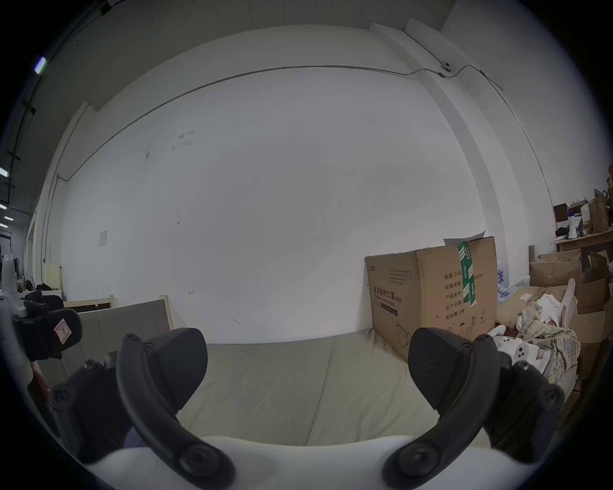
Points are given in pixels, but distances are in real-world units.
the spot at column 381, row 344–the spot at column 367, row 156 distance ... 132 centimetres
the spot at column 381, row 344 range from camera ... 85 centimetres
dist the spot at column 326, row 147 to the spot at column 382, row 263 ... 97 centimetres
the spot at column 382, row 263 vs the spot at column 451, row 210 farther ... the spot at column 451, row 210
